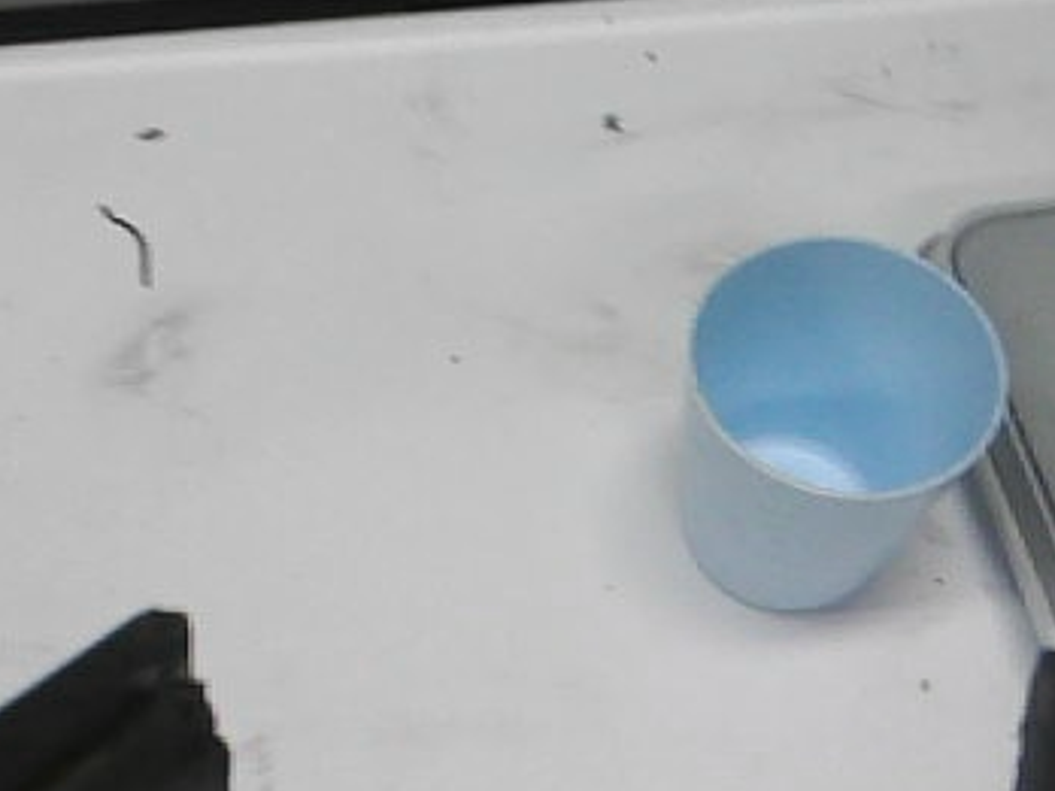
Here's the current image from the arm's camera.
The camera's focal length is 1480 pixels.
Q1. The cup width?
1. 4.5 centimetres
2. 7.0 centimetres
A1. 2

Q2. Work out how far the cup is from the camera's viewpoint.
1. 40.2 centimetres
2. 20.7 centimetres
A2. 1

